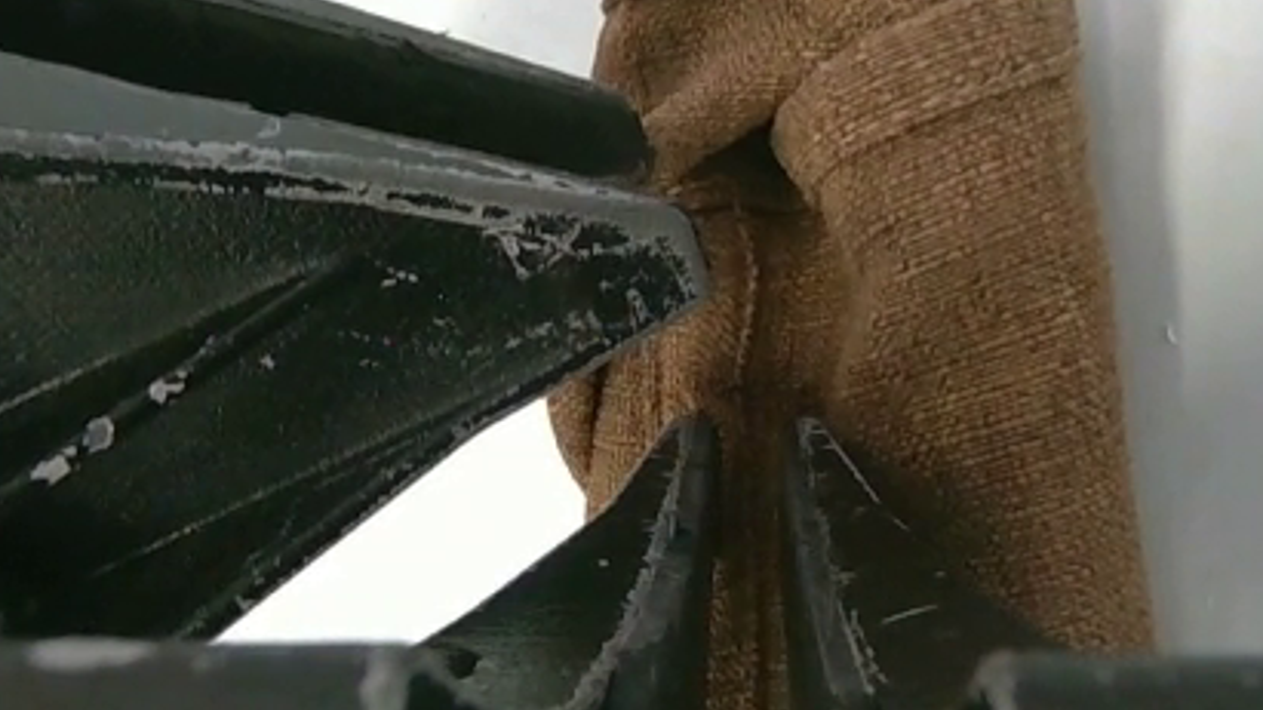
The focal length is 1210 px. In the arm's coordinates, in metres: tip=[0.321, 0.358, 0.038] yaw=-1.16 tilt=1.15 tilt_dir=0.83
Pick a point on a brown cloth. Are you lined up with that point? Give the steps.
Brown cloth: at (868, 130)
Where the gripper would land if it went straight down: (756, 442)
Gap right in the picture ≈ 0.023 m
Gap up in the picture ≈ 0.035 m
Picture right, in the arm's axes = (cos(yaw), sin(yaw)) = (cos(-1.16), sin(-1.16)) = (0.399, -0.917)
Picture up, in the arm's axes = (-sin(yaw), cos(yaw)) = (0.917, 0.399)
Move = gap right × picture right + gap up × picture up = 0.023 × (0.399, -0.917) + 0.035 × (0.917, 0.399) = (0.041, -0.007) m
New position = tip + move = (0.321, 0.358) + (0.041, -0.007) = (0.362, 0.351) m
Length of the move = √(0.041² + (-0.007)²) = 0.042 m
Lined up (within 0.02 m)? 0.042 ≥ 0.02, so no
